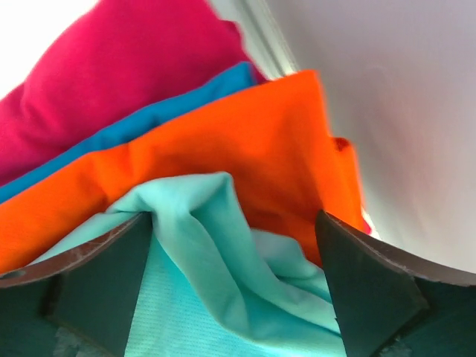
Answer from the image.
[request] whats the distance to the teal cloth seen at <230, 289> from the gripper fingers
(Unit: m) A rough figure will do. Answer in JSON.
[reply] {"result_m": 0.03}
